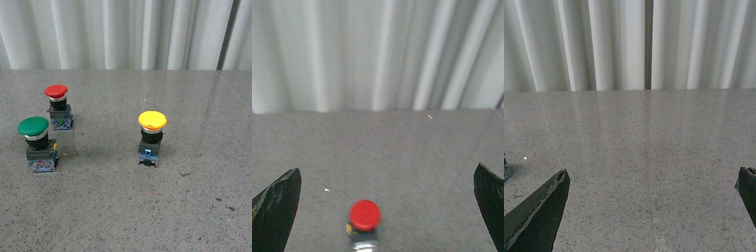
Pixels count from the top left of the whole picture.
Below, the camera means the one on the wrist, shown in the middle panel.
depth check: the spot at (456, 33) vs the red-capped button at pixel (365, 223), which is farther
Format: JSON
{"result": "spot at (456, 33)"}
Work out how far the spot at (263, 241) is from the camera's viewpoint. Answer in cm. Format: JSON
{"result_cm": 6.6}
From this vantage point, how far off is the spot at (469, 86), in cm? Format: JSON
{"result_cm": 56.7}
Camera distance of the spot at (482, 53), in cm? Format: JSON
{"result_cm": 50.8}
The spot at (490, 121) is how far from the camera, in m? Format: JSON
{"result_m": 0.577}
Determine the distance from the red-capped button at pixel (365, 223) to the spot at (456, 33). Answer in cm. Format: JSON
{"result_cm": 43.9}
